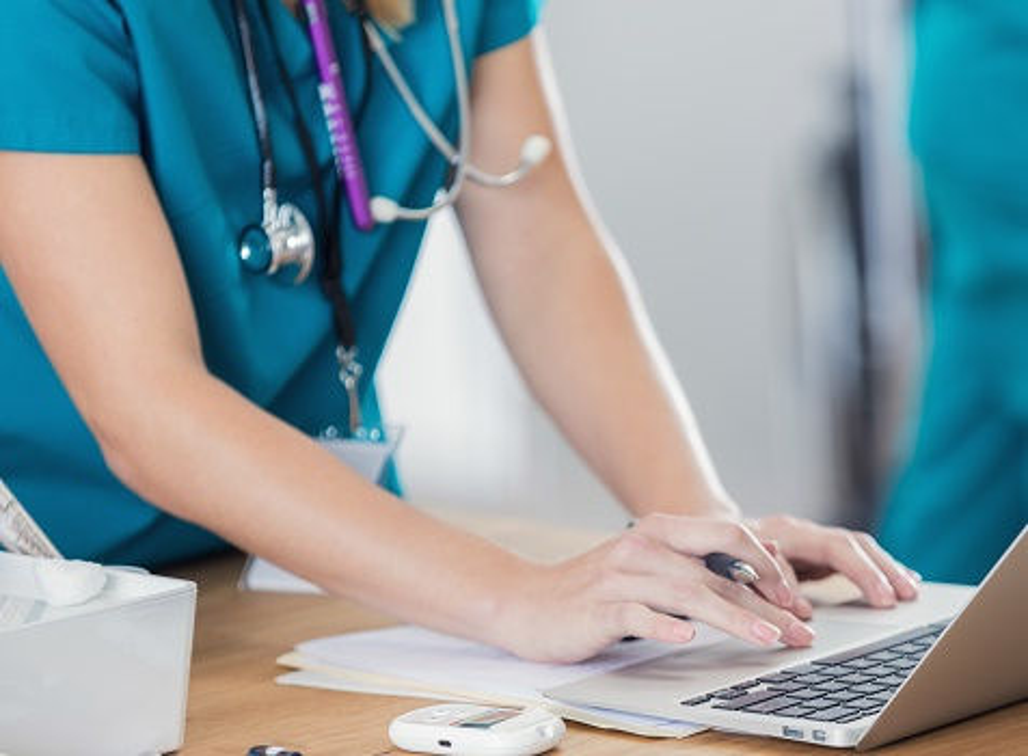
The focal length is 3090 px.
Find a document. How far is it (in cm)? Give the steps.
Pixel: (467, 675)
Opposite edges: (281, 657), (700, 731)
Span in the image = sqrt((700 - 281)^2 + (731 - 657)^2) = 425 px
Actual span ≈ 25.6 cm
Distance = focal length * actual span / span in the image = 3090 * 25.6 / 425 = 186.1 cm
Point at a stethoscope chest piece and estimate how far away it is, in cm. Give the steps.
Pixel: (279, 243)
Opposite edges: (242, 264), (309, 223)
Span in the image = sqrt((309 - 242)^2 + (264 - 223)^2) = 79 px
Actual span ≈ 5.3 cm
Distance = focal length * actual span / span in the image = 3090 * 5.3 / 79 = 207.3 cm
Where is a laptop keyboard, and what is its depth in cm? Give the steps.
Pixel: (830, 681)
Opposite edges: (683, 705), (944, 627)
Span in the image = sqrt((944 - 683)^2 + (705 - 627)^2) = 272 px
Actual span ≈ 15.4 cm
Distance = focal length * actual span / span in the image = 3090 * 15.4 / 272 = 174.9 cm
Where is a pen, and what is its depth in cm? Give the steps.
Pixel: (726, 567)
Opposite edges: (629, 521), (756, 579)
Span in the image = sqrt((756 - 629)^2 + (579 - 521)^2) = 140 px
Actual span ≈ 8.3 cm
Distance = focal length * actual span / span in the image = 3090 * 8.3 / 140 = 183.2 cm
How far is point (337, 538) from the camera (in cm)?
191.1
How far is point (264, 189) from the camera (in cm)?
209.7
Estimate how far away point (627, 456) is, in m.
2.202
